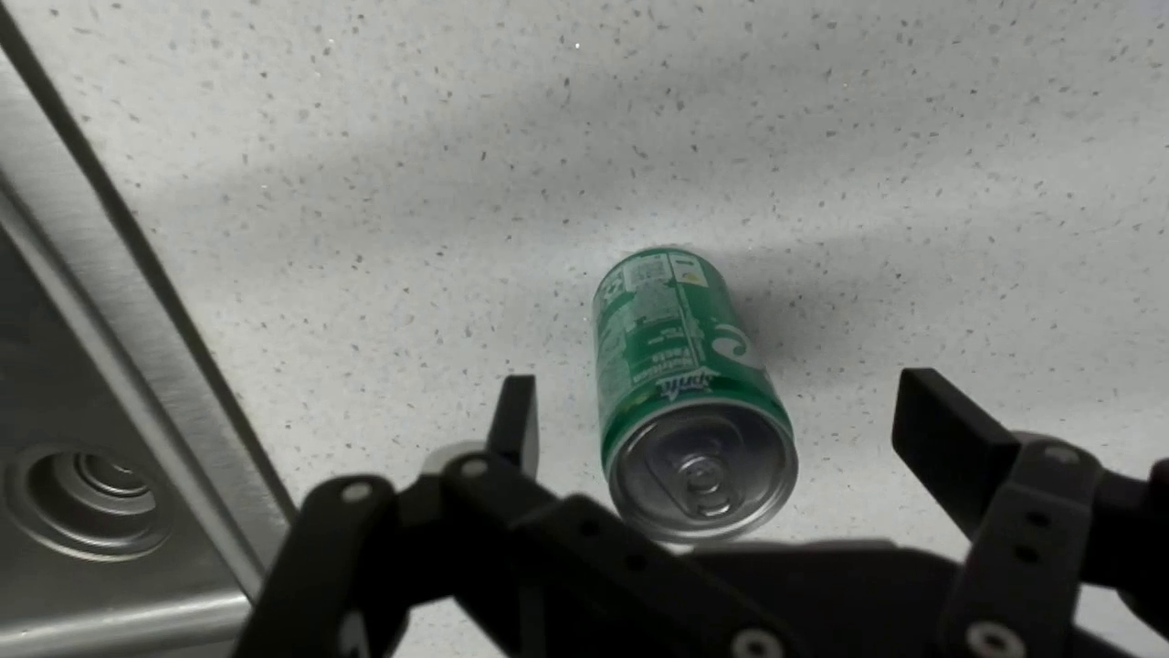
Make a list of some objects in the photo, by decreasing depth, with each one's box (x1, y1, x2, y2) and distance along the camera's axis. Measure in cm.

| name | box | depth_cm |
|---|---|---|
| stainless steel sink | [0, 12, 293, 658] | 51.9 |
| green soda can | [593, 248, 797, 543] | 18.5 |

